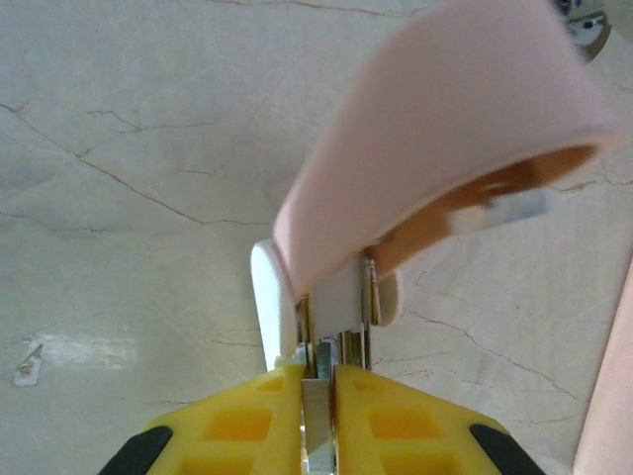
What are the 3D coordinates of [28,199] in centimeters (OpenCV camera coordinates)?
(-6.3, -0.9, 8.6)

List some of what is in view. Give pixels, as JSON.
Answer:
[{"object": "stapler", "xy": [445, 148]}]

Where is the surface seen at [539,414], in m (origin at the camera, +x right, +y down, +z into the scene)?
(0.080, 0.061, 0.135)

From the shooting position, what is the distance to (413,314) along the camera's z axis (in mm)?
115

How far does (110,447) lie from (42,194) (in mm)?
67

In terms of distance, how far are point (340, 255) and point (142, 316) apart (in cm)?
5.7

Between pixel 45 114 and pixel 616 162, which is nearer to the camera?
pixel 45 114

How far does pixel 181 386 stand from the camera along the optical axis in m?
0.103

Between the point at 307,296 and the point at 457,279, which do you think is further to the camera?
the point at 457,279

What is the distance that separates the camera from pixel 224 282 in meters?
0.100

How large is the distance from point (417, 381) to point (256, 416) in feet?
0.220

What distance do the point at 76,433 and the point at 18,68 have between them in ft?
0.287

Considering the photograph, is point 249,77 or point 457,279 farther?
point 457,279

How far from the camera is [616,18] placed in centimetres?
7.9

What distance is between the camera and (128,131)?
87 mm

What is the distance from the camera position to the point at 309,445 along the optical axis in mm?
82

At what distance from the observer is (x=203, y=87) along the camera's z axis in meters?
0.089

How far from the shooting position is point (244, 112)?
0.092 m
